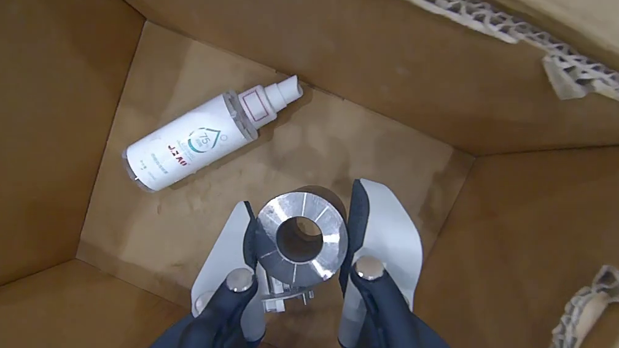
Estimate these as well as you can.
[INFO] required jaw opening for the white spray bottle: 0.039 meters
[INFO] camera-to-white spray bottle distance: 0.206 meters
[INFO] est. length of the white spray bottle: 0.137 meters
